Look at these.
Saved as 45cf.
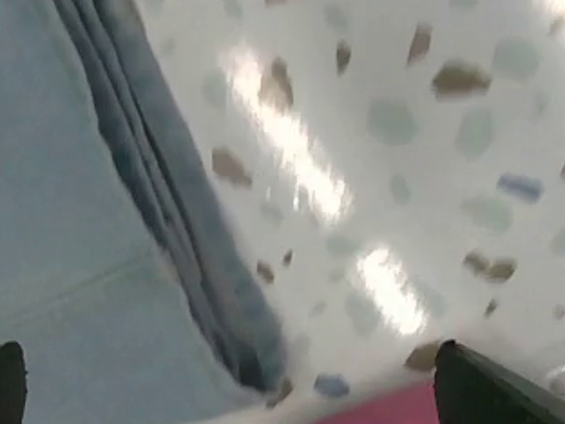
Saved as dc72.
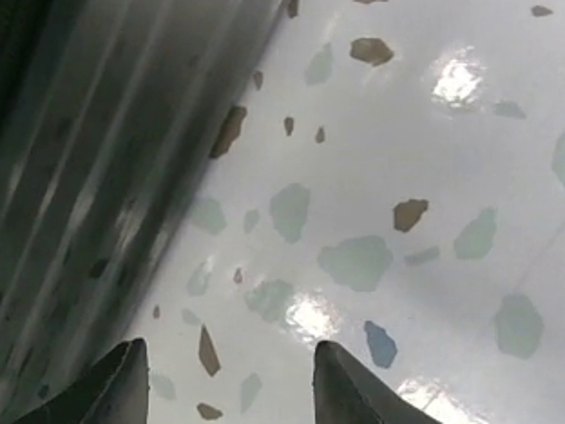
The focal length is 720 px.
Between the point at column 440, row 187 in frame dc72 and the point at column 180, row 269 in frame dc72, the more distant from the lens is the point at column 180, row 269 in frame dc72.
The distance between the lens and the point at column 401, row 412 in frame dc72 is 0.102 m.
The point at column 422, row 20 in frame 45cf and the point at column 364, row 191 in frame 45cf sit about 0.067 m from each other.
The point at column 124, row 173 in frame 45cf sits 0.286 m from the camera.
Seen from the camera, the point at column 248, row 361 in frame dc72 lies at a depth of 0.249 m.
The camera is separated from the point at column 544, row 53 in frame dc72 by 0.208 m.
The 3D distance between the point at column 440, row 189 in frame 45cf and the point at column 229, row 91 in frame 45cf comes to 0.092 m.
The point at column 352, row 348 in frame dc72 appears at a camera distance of 0.233 m.
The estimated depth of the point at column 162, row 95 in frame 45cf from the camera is 0.298 m.
